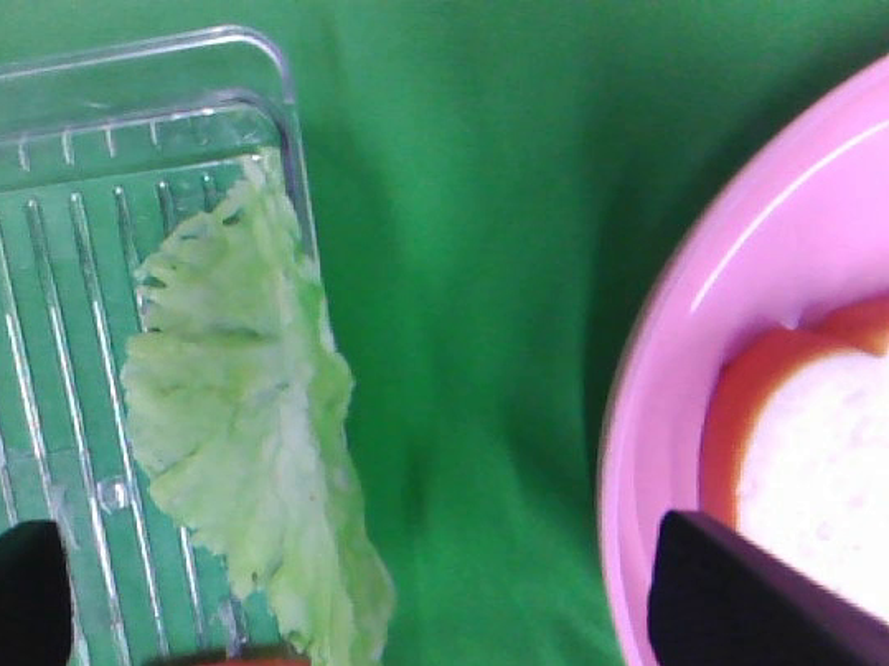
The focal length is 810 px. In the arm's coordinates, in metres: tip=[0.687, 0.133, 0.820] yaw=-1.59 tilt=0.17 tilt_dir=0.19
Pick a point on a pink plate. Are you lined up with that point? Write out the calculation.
Pink plate: pixel (792, 243)
Spot straight below the gripper: (363, 416)
Offset right in the image: about 0.096 m
Offset up in the image: about 0.047 m
Image right, in the arm's axes = (cos(yaw), sin(yaw)) = (cos(-1.59), sin(-1.59)) = (-0.019, -1.000)
Image up, in the arm's axes = (-sin(yaw), cos(yaw)) = (1.000, -0.019)
Move = offset right * image right + offset up * image up = 0.096 * (-0.019, -1.000) + 0.047 * (1.000, -0.019) = (0.045, -0.097) m
Target = tip + move = (0.687, 0.133) + (0.045, -0.097) = (0.732, 0.036) m
Length of the move = sqrt(0.045^2 + (-0.097)^2) = 0.107 m
Lined up (within 0.02 m)? 0.107 >= 0.02, so no
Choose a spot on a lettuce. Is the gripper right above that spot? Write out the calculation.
Lettuce: pixel (238, 383)
Spot straight below the gripper: (363, 416)
Offset right in the image: about -0.029 m
Offset up in the image: about 0.011 m
Image right, in the arm's axes = (cos(yaw), sin(yaw)) = (cos(-1.59), sin(-1.59)) = (-0.019, -1.000)
Image up, in the arm's axes = (-sin(yaw), cos(yaw)) = (1.000, -0.019)
Move = offset right * image right + offset up * image up = -0.029 * (-0.019, -1.000) + 0.011 * (1.000, -0.019) = (0.012, 0.029) m
Target = tip + move = (0.687, 0.133) + (0.012, 0.029) = (0.699, 0.162) m
Length of the move = sqrt(0.012^2 + 0.029^2) = 0.031 m
Lined up (within 0.02 m)? 0.031 >= 0.02, so no
